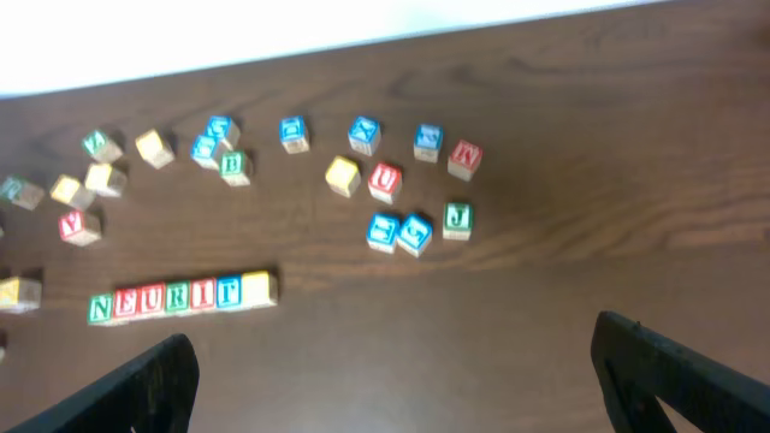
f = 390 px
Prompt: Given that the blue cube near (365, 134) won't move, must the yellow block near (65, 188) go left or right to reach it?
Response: right

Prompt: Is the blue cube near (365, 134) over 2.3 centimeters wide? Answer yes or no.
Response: Yes.

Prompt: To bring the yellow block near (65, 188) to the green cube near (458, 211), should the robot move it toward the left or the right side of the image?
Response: right

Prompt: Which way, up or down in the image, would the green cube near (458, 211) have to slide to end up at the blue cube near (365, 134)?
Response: up

